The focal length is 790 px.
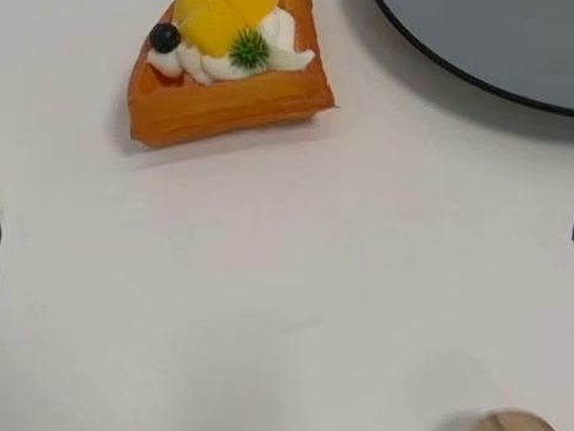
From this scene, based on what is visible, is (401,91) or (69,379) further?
(401,91)

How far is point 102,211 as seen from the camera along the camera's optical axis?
0.335 metres

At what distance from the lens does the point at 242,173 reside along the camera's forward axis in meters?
0.336

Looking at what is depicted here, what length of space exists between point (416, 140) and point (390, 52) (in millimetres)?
49

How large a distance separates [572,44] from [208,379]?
20.5 cm

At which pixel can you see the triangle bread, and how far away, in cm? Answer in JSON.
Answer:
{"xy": [228, 51], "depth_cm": 31.3}

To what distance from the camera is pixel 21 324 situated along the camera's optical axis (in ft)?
1.024

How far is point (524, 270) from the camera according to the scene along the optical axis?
29.8 cm

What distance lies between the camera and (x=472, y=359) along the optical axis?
28.3cm

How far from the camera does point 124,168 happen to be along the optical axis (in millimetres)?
345

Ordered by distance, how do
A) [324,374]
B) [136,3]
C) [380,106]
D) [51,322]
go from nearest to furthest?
1. [324,374]
2. [51,322]
3. [380,106]
4. [136,3]

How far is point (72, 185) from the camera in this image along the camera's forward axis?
0.344 meters

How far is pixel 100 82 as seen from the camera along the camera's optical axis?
373mm

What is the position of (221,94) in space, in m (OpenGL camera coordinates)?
(-0.027, 0.049, -0.319)

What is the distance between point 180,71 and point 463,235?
0.131 metres

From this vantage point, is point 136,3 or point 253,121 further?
point 136,3

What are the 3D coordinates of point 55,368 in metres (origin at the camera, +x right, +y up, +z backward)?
(-0.091, -0.060, -0.300)

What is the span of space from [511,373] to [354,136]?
0.118 m
